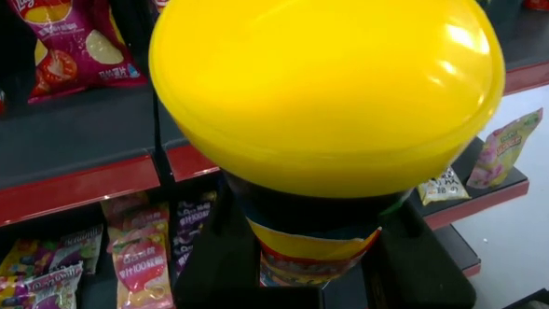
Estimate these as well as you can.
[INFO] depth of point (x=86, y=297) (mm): 644
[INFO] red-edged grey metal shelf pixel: (x=73, y=184)
